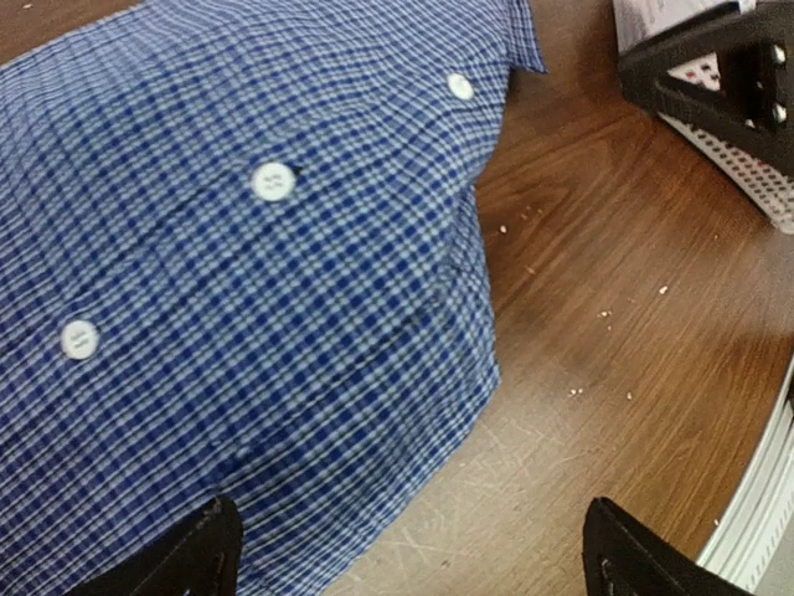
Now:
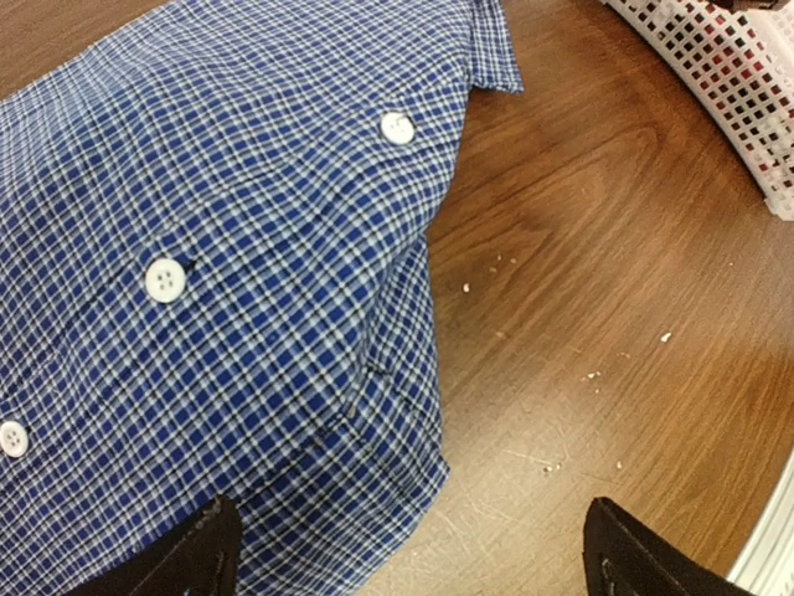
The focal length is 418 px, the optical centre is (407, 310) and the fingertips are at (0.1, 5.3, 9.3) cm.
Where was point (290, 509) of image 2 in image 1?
[387, 384]
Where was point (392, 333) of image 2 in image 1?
[460, 247]
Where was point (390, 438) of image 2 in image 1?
[466, 329]
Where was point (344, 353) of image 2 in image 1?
[437, 247]
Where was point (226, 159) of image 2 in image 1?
[321, 93]
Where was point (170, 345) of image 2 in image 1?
[274, 238]
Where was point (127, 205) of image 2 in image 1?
[230, 119]
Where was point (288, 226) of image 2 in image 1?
[381, 149]
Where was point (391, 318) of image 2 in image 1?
[458, 235]
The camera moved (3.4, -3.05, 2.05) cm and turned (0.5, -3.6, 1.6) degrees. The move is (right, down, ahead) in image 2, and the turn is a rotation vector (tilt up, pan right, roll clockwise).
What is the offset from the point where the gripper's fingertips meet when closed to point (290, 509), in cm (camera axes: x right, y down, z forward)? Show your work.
Match in image 1: (387, 384)
Lens distortion: too large to triangulate
Estimated depth ~ 11.2 cm
Right of the camera ~ -3.5 cm
Down from the camera ~ 5.9 cm
Offset = (right, down, depth) - fingertips = (-3.5, 5.9, 11.2) - (0.1, 5.3, 9.3) = (-3.6, 0.6, 1.9) cm
Between the fingers? maybe
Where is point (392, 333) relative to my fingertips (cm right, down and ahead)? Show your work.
Match in image 1: (460, 247)
Lens distortion: small
With the camera's turn undone = (460, 247) rotated by (-0.5, 3.6, -1.6) degrees = (485, 248)
Disparity in x = 485 - 392 = 93 px
Pixels from centre = 485 - 407 = 78 px
Depth = (focal length * move right - pixels from centre * move ahead) / disparity = (418 * 3.4 - 78 * 2.05) / 93 = (1421.2 - 159.9) / 93 = 1261.3 / 93 = 13.6 cm
Right of the camera = (x - centre x) * depth / focal length = (392 - 407) * 13.6 / 418 = -0.5 cm
Down from the camera = (y - centre y) * depth / focal length = (333 - 310) * 13.6 / 418 = 0.7 cm
Offset = (right, down, depth) - fingertips = (-0.5, 0.7, 13.6) - (0.1, 5.3, 9.3) = (-0.6, -4.6, 4.3) cm
Between the fingers? no
